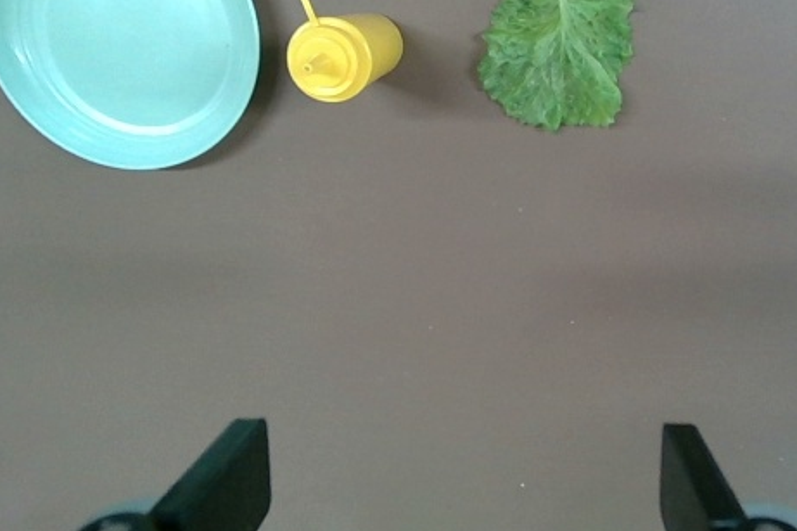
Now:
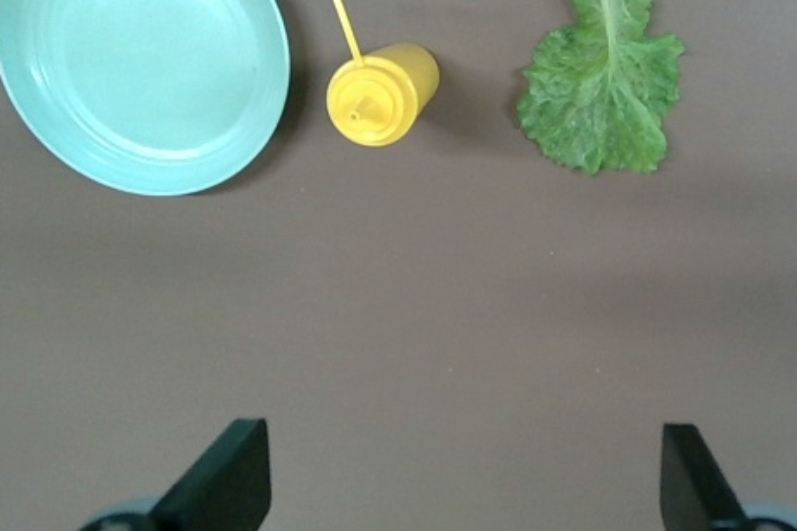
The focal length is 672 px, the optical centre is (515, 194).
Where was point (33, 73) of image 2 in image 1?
[19, 59]
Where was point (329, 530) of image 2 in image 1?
[324, 489]
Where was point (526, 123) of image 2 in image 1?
[488, 85]
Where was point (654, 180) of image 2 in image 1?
[614, 135]
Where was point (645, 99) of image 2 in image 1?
[600, 56]
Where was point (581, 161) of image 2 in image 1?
[542, 119]
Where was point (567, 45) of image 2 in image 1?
[523, 8]
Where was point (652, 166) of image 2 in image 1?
[610, 120]
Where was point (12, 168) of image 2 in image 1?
[5, 152]
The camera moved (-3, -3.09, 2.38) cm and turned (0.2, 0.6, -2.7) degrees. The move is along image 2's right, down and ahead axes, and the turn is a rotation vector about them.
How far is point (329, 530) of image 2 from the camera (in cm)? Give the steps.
Match in image 1: (324, 489)
Lens distortion: small
With the camera's turn undone = (324, 489) rotated by (-0.2, -0.6, 2.7) degrees = (302, 483)
Parallax in y = 483 - 530 = -47 px
Pixels from centre = 483 - 194 = 289 px
Depth = (focal length × move down - pixels from centre × move ahead) / parallax = (672 × (-3.09) - 289 × 2.38) / (-47) = (-2076.48 - 687.82) / (-47) = -2764.3 / (-47) = 58.8 cm
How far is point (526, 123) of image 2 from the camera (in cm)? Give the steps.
Match in image 1: (488, 85)
Lens distortion: small
With the camera's turn undone = (488, 85) rotated by (-0.2, -0.6, 2.7) degrees = (486, 86)
Parallax in x = 486 - 526 = -40 px
Pixels from centre = 486 - 515 = -29 px
Depth = (focal length × move right - pixels from centre × move ahead) / parallax = (672 × (-3) - (-29) × 2.38) / (-40) = (-2016 - (-69.02)) / (-40) = -1946.98 / (-40) = 48.7 cm
